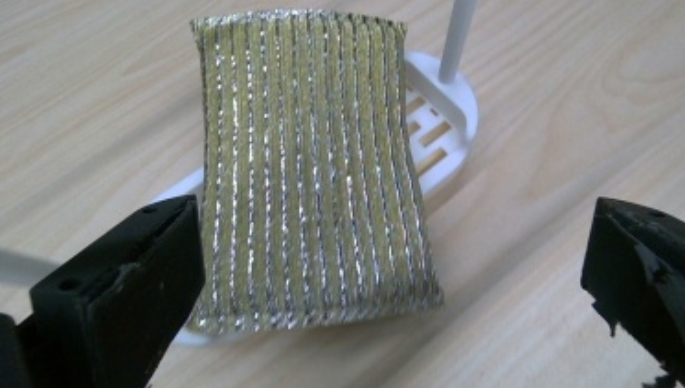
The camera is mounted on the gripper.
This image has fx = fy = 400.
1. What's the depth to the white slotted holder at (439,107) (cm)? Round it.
18 cm
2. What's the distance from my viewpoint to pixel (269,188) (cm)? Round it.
15 cm
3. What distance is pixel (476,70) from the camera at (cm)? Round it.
21 cm
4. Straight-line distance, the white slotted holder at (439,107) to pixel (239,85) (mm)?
90 mm
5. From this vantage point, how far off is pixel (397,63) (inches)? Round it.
7 in
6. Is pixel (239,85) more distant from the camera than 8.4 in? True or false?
false
